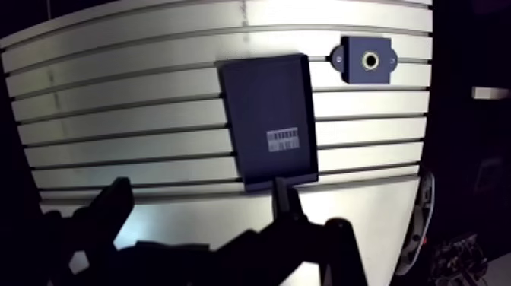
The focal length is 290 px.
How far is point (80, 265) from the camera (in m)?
0.56
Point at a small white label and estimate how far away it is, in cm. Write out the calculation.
Position in the image: (283, 138)
Edge pixels: (268, 141), (298, 137)
Apparent size = √((298 − 268)² + (141 − 137)²) = 30 px
Physical size ≈ 5.0 cm
Distance = focal length × physical size ÷ apparent size = 290 × 5.0 ÷ 30 = 48.3 cm
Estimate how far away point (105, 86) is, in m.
0.43
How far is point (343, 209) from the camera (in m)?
0.53
